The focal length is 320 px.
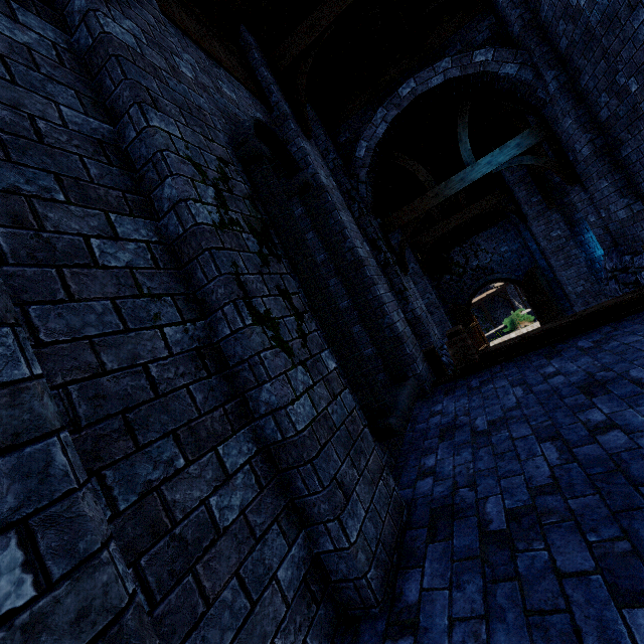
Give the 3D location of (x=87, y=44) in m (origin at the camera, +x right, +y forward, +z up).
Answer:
(-1.63, 2.24, 1.93)

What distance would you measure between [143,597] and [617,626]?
1.92 m

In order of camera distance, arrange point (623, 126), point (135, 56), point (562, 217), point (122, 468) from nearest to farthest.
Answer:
point (122, 468)
point (135, 56)
point (623, 126)
point (562, 217)

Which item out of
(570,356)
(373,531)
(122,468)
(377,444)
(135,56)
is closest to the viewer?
(122,468)

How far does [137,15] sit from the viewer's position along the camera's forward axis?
265cm

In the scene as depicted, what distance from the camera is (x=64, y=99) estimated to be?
2.00 m

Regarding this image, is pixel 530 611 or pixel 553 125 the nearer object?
pixel 530 611

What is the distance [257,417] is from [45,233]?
148cm

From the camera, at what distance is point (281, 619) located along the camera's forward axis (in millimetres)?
1660

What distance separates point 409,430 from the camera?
444 centimetres

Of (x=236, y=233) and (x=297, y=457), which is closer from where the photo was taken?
(x=297, y=457)

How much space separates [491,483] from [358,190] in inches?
300

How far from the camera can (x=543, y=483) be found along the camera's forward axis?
2299mm

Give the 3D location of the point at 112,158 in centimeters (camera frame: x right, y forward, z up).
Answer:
(-137, 211, 107)

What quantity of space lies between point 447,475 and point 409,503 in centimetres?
45

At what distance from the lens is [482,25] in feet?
23.8

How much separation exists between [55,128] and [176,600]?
249 cm

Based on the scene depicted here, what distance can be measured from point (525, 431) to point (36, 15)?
496 cm

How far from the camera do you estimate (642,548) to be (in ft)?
5.17

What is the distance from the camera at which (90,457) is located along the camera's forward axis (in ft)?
4.22

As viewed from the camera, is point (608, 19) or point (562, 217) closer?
point (608, 19)

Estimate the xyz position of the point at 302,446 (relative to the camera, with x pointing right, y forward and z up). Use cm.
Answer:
(-12, 200, -77)

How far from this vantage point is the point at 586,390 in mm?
3223
